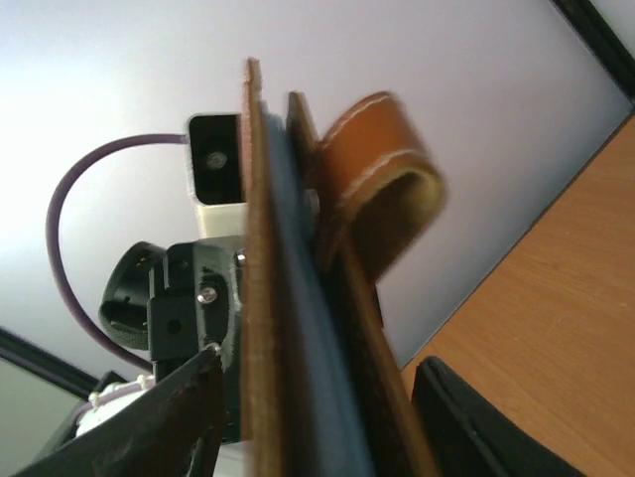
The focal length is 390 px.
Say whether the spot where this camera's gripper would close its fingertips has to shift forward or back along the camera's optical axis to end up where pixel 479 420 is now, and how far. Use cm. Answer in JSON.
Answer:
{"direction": "back", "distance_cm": 3.5}

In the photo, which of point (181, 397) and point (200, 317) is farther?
point (200, 317)

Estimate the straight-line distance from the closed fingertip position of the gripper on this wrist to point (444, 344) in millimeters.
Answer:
610

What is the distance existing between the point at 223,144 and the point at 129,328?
13.7cm

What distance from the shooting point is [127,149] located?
0.591 m

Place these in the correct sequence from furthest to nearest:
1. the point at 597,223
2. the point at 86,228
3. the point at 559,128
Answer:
the point at 559,128 → the point at 86,228 → the point at 597,223

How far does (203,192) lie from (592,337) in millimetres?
493

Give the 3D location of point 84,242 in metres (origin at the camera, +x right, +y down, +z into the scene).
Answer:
(-0.375, 0.010, 0.621)

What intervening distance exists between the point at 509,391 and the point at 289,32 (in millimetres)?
600

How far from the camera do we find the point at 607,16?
0.634 metres

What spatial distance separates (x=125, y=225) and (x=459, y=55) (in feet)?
2.014

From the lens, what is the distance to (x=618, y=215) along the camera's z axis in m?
0.532

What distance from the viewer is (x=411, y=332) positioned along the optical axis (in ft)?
2.490

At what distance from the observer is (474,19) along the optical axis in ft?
2.065

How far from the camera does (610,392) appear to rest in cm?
40.9

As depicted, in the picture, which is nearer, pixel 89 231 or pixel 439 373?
pixel 439 373

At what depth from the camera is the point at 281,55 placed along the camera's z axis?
601 mm

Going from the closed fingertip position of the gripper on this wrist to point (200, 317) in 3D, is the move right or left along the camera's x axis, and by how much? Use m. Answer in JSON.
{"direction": "left", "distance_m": 0.049}

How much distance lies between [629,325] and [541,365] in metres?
0.108

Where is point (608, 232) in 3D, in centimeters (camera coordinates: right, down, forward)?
(40.2, -0.6, 52.9)

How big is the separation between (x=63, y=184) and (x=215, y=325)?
568mm

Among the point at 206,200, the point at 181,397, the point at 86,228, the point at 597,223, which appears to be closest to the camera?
the point at 181,397

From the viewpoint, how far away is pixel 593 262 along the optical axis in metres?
0.519

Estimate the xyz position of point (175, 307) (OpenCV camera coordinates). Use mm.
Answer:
(-63, 31, 171)

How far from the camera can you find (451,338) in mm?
645

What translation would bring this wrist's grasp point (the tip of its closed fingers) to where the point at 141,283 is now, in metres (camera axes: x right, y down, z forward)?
(-0.108, -0.004, 0.139)

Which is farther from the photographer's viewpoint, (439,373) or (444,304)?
(444,304)
